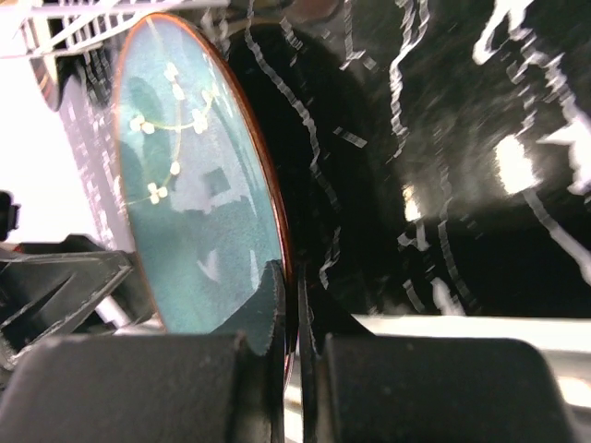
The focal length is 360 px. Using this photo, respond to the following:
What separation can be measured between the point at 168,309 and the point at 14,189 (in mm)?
559

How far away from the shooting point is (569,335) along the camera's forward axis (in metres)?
0.09

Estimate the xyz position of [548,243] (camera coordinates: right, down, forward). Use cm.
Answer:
(6.1, 0.4, 8.8)

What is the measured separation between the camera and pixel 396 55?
0.351 ft

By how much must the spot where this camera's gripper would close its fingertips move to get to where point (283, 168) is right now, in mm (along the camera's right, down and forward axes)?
(-5, -45, 15)

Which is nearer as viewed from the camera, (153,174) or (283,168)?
(283,168)

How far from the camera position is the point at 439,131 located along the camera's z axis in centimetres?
10.3

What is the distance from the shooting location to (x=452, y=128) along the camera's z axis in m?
0.10

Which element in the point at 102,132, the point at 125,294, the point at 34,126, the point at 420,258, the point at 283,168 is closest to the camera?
the point at 420,258

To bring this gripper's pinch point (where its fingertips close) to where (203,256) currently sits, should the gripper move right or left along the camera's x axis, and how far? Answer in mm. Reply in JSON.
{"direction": "left", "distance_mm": 60}

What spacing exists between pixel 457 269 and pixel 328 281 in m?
0.06

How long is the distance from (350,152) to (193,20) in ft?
0.42

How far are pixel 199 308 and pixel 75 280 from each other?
0.256 feet

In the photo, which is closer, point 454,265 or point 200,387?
point 200,387

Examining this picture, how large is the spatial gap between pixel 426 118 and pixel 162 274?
227 millimetres

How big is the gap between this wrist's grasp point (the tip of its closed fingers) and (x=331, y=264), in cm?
1.7

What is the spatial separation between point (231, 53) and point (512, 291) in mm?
155

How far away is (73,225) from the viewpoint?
67.1 cm

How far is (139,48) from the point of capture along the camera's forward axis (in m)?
0.20

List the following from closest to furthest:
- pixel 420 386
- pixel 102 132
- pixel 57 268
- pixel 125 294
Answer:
pixel 420 386 < pixel 57 268 < pixel 125 294 < pixel 102 132

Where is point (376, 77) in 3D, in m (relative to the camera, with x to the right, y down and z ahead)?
(0.025, -0.047, 0.114)

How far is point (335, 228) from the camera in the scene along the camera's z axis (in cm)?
14.7

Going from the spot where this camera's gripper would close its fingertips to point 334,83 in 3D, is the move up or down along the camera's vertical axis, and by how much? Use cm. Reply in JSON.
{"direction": "up", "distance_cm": 7.0}

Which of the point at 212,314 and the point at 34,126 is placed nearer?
the point at 212,314

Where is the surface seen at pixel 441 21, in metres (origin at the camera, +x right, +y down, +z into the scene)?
(0.038, -0.054, 0.094)

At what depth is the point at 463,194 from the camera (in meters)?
0.10

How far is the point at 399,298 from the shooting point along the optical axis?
0.13 metres
